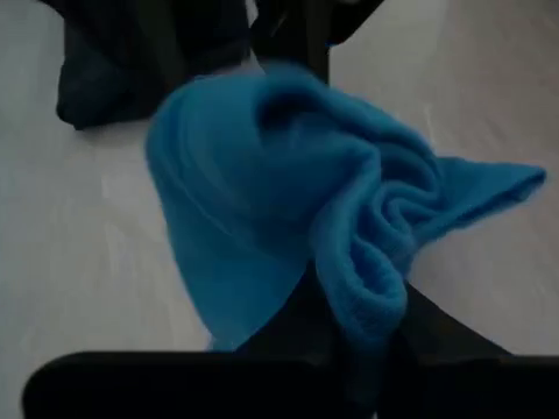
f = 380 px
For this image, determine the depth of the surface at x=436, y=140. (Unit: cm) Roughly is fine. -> 28 cm.
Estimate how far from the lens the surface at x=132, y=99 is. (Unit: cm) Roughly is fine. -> 32 cm.
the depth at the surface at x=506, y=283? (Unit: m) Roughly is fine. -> 0.22 m.
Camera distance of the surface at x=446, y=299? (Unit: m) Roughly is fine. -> 0.23 m.
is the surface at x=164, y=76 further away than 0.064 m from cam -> Yes.
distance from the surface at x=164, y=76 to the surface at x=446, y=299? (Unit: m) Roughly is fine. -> 0.20 m.
